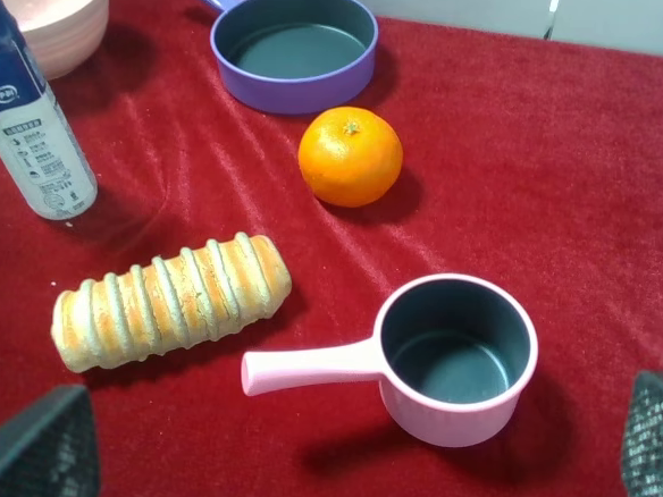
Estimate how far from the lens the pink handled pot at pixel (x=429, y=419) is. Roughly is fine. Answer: around 14 in
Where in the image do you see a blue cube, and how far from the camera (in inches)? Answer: No blue cube in view, so I can't say.
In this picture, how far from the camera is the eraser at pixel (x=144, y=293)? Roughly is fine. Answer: I'd need a view that shows the eraser, and this one doesn't.
